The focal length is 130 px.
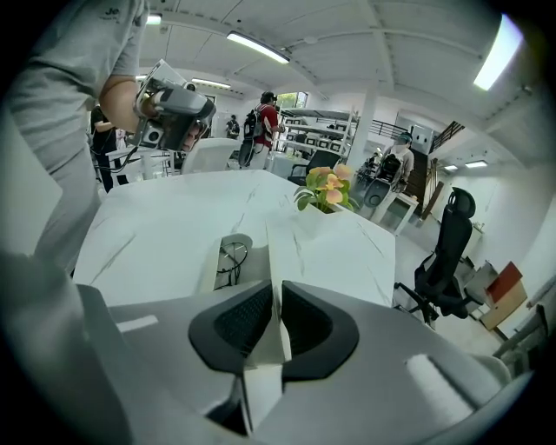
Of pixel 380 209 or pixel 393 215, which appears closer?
pixel 380 209

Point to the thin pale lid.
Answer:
(278, 335)

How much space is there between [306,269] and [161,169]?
421.3cm

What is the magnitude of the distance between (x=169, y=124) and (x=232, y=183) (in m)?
0.31

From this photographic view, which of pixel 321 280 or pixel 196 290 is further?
pixel 321 280

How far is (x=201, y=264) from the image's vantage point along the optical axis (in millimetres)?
169

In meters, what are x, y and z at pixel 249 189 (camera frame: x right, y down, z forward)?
(-0.095, -0.095, 0.442)

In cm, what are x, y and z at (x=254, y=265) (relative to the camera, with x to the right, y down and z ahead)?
(-3.4, 7.2, 18.7)

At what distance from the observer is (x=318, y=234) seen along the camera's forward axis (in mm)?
275

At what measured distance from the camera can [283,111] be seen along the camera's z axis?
3209 mm

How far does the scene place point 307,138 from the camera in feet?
9.98

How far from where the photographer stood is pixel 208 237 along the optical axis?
0.22m

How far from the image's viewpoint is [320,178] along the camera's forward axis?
0.23 meters

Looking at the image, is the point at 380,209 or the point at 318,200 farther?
the point at 380,209

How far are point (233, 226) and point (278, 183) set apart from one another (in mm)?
363

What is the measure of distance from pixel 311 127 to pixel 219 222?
3314mm

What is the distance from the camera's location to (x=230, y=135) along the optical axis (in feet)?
15.12

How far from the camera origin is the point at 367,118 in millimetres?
2173
